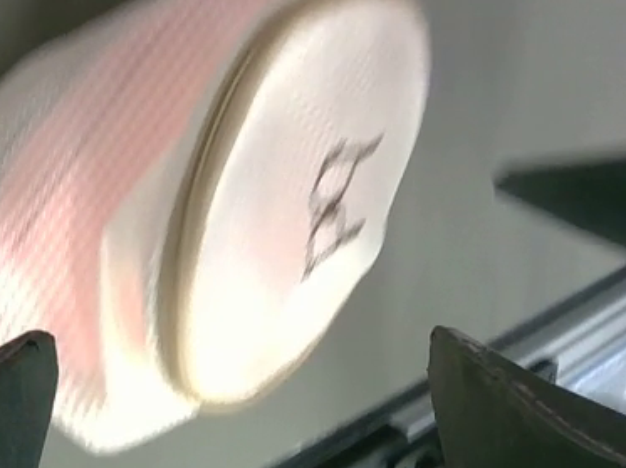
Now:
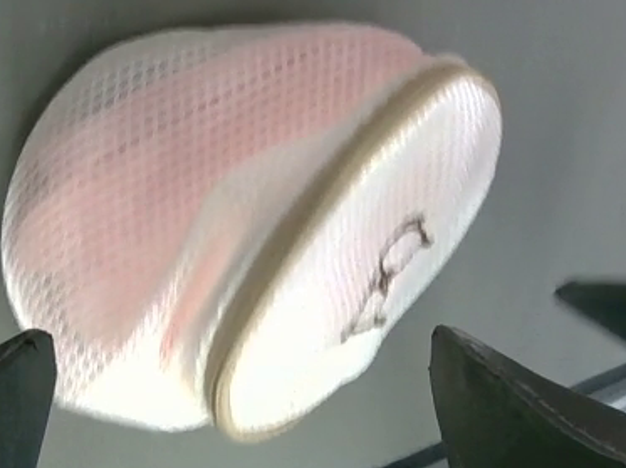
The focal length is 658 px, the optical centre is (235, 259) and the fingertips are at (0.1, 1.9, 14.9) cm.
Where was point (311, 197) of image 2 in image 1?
[191, 175]
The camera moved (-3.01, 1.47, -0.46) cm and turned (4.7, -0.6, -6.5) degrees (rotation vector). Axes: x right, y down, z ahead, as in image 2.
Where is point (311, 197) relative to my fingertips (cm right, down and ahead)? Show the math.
Same point in image 1: (191, 175)
Lens distortion: small
With the camera's turn undone = (191, 175) rotated by (-4.7, 0.6, 6.5) degrees = (205, 225)
Disparity in x = 205 − 311 = -106 px
Pixels from centre = 205 − 235 = -30 px
Depth = (focal length × move right − pixels from centre × move ahead) ÷ disparity = (658 × (-3.01) − (-30) × (-0.46)) ÷ (-106) = (-1980.58 − 13.8) ÷ (-106) = -1994.38 ÷ (-106) = 18.8 cm
Right of the camera = (x − centre x) × depth ÷ focal length = (311 − 235) × 18.8 ÷ 658 = 2.2 cm
Down from the camera = (y − centre y) × depth ÷ focal length = (197 − 259) × 18.8 ÷ 658 = -1.8 cm
From the fingertips = (right, down, depth) − fingertips = (2.2, -1.8, 18.8) − (0.1, 1.9, 14.9) = (2.1, -3.7, 3.9) cm
Is that point where the fingertips would close? no
